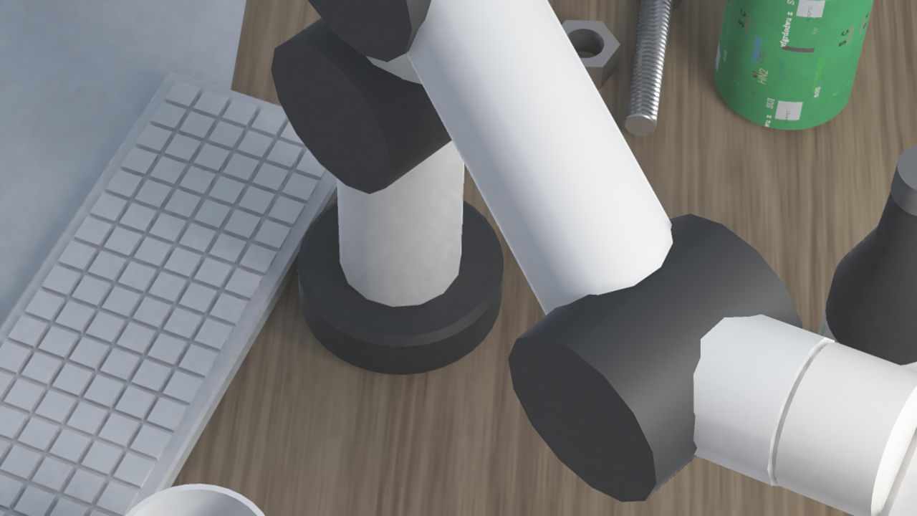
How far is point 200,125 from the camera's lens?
1.285 m

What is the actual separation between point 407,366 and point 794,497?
0.725ft

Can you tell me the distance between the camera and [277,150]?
1.274m

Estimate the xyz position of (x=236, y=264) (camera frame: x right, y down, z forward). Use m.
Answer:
(-0.126, 0.003, 1.226)

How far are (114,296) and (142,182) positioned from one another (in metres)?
0.085

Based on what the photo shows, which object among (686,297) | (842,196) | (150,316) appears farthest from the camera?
(842,196)

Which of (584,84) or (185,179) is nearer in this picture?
(584,84)

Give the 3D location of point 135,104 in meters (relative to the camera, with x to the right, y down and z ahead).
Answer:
(-0.196, -0.093, 1.316)

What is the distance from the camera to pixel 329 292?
1.189 meters

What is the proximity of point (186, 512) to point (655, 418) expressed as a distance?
262 mm

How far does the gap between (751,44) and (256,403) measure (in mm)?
357

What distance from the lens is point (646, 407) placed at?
88.7 cm

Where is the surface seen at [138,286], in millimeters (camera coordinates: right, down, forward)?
(-179, 16, 1212)

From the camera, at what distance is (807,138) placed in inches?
51.59

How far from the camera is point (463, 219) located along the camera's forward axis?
1.222 meters

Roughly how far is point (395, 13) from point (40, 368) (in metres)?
0.343

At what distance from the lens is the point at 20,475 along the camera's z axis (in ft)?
3.725

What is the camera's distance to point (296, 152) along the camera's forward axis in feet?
4.178

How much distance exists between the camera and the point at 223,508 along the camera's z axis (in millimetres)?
1031

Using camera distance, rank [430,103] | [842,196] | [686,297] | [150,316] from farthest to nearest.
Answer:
1. [842,196]
2. [150,316]
3. [430,103]
4. [686,297]

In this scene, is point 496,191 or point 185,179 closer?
point 496,191

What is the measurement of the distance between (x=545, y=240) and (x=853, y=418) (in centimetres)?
15.3
